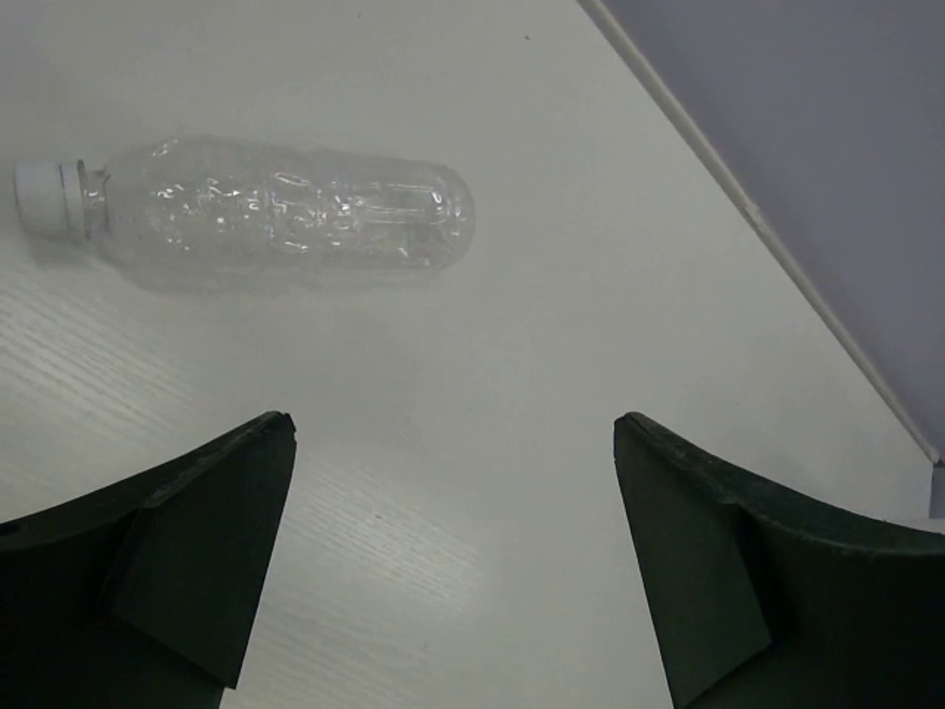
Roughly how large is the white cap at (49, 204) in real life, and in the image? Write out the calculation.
Real size ≈ 2.9 cm
Opposite edges: (49, 161), (49, 237)
Apparent size = 237 - 161 = 76 px
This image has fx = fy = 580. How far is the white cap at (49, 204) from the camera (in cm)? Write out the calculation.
Distance from the camera = focal length · real size / apparent size = 580 · 2.9 / 76 = 22.1 cm
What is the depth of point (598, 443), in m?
0.436
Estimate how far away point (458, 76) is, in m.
0.412
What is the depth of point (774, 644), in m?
0.074
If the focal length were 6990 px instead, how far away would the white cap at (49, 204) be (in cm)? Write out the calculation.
Distance from the camera = focal length · real size / apparent size = 6990 · 2.9 / 76 = 266.7 cm
